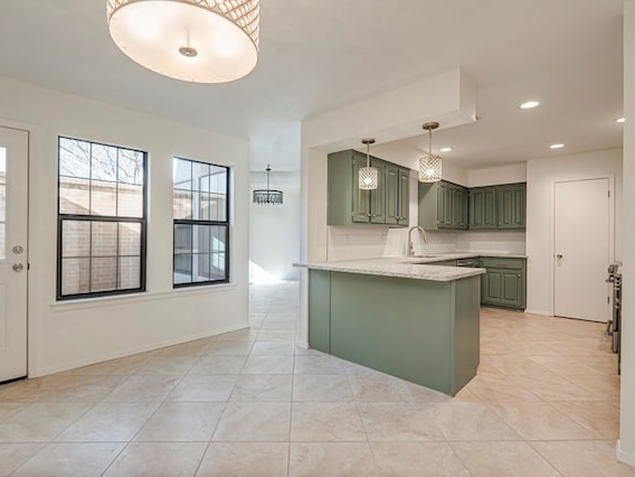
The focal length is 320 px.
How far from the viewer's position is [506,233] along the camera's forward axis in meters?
6.15

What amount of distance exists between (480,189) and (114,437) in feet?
21.3

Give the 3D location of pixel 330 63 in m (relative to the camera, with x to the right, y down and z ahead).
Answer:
(0.09, -1.31, 2.40)

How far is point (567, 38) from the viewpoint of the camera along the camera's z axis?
2.12 metres

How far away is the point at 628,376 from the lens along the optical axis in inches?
69.7

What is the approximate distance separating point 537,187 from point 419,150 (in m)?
2.16

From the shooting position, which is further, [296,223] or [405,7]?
[296,223]

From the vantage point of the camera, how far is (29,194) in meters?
2.72

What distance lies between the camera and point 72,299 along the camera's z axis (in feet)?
9.78

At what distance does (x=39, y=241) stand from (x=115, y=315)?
0.97m

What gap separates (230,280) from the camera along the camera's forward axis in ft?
13.9

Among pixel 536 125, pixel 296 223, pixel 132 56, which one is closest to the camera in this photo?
pixel 132 56

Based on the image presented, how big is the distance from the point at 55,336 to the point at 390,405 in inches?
117

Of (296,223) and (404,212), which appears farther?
(296,223)

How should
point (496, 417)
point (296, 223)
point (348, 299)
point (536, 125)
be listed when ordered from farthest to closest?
point (296, 223) → point (536, 125) → point (348, 299) → point (496, 417)

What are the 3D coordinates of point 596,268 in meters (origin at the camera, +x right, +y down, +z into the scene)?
(4.13, 0.44, 4.88)

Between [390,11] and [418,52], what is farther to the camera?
[418,52]

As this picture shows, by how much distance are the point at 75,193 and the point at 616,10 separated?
430 centimetres

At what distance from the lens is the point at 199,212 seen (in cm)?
399

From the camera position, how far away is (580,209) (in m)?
5.01

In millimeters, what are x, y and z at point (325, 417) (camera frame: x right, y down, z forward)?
(54, 1216, 2188)

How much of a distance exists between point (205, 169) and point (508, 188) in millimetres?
5210

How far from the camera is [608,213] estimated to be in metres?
4.78
